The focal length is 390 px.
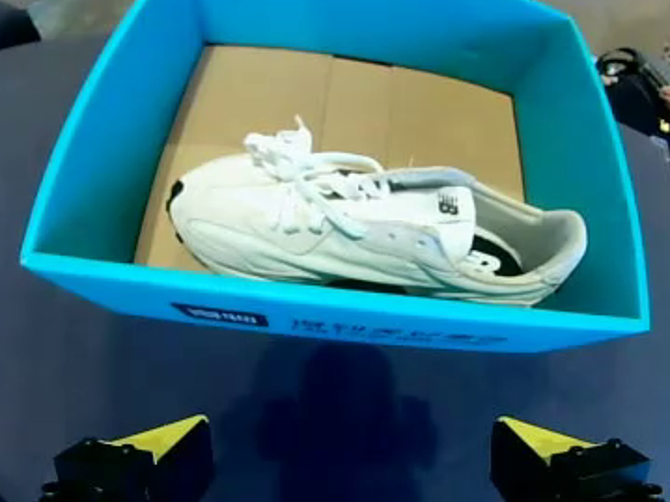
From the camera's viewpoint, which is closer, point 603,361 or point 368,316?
point 368,316

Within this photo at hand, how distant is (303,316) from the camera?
21.0cm

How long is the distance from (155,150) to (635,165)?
1.918 ft

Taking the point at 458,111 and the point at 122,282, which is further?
the point at 458,111

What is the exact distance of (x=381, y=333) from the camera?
248 millimetres

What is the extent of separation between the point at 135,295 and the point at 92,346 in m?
0.131

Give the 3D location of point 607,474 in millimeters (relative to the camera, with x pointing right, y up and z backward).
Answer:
(58, -47, -59)

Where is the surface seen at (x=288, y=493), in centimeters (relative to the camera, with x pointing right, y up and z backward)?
(-3.8, -18.6, -26.1)

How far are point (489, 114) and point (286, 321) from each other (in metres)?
0.321

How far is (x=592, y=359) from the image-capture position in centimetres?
32.4

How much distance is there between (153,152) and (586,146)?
0.369 meters

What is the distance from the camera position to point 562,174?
0.304m

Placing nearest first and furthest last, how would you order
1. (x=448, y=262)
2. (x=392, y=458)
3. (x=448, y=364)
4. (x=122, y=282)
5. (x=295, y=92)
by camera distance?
(x=122, y=282), (x=448, y=262), (x=392, y=458), (x=448, y=364), (x=295, y=92)

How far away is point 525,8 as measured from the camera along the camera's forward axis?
28.6 cm

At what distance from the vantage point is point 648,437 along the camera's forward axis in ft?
0.994

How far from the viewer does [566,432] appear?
0.297 meters

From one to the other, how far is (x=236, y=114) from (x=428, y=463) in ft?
1.163

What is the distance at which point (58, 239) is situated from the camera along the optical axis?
18.6 centimetres

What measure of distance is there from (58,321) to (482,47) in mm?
480

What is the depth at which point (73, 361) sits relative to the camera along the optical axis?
27.1cm

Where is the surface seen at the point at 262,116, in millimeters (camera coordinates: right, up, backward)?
(-70, 128, -355)

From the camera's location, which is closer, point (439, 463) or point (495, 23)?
point (439, 463)

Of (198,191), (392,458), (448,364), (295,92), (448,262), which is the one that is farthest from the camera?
(295,92)
